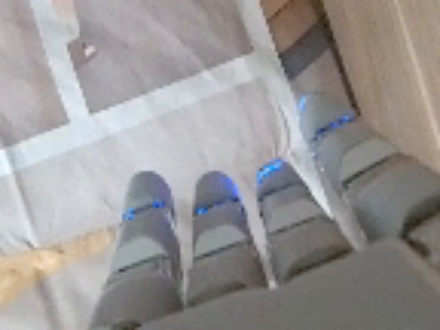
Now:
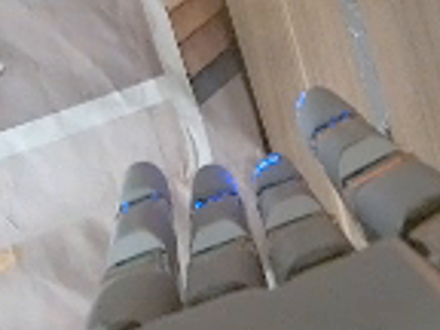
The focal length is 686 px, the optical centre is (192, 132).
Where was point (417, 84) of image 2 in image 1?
out of view
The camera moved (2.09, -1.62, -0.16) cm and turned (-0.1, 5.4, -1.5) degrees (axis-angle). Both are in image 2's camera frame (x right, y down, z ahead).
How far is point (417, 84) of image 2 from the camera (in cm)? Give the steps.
Match in image 1: out of view, so can't triangulate
Depth: about 25.7 cm
